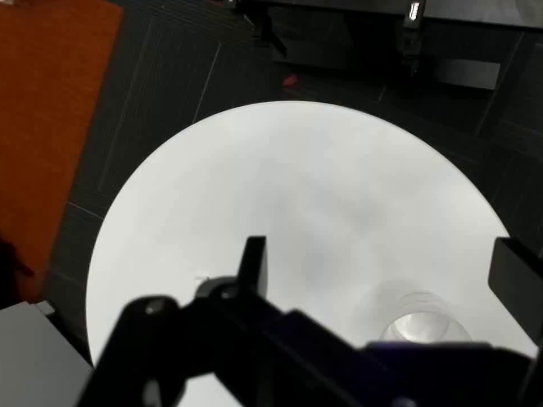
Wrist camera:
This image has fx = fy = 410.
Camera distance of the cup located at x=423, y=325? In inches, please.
19.5
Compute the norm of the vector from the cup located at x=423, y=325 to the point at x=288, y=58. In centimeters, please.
89.0
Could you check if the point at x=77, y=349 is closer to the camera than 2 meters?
Yes.
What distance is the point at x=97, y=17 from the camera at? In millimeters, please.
1344
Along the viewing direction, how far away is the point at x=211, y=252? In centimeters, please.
56.9
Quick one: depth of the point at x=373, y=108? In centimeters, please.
115.9
